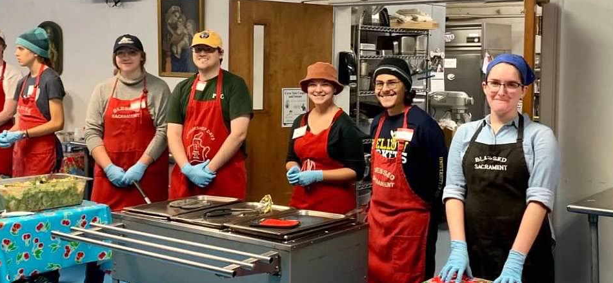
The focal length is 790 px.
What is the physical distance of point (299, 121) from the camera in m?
4.00

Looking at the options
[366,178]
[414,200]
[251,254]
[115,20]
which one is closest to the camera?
[251,254]

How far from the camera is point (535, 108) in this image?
4957 mm

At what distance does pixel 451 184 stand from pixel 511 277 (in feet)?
1.89

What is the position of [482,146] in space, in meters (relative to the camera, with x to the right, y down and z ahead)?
(0.65, 0.02, 2.86)

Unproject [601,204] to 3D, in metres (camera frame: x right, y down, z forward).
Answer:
(1.51, 0.32, 3.97)

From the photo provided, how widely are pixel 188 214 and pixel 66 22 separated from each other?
5.38 metres

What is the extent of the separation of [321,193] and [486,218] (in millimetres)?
1091

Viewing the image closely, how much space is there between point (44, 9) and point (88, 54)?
0.83 metres

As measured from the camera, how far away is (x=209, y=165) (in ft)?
13.8

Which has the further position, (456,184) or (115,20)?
(115,20)

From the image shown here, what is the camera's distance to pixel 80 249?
372 centimetres

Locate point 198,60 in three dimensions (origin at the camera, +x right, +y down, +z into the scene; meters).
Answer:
(-0.57, -0.43, 4.23)

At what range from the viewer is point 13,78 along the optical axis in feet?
17.6

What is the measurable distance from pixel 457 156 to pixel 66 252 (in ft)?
6.16

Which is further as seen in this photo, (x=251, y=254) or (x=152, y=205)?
(x=152, y=205)

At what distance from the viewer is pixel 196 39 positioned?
4.24 metres

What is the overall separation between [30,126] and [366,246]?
2.84 m

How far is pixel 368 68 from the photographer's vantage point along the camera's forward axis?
259 inches

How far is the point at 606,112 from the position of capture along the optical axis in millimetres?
4668

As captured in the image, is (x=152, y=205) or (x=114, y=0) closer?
(x=152, y=205)

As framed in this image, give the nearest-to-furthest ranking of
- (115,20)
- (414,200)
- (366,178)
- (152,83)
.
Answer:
(414,200)
(152,83)
(366,178)
(115,20)

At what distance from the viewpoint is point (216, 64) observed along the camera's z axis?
4.27 m
